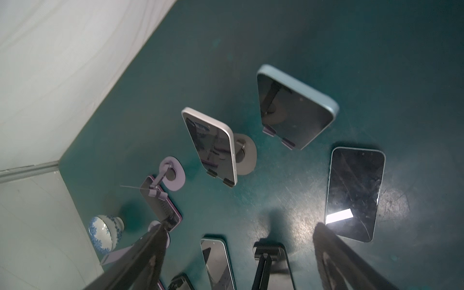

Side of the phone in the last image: right.
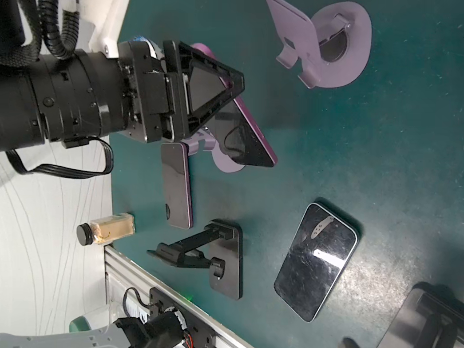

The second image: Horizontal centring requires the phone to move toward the left.
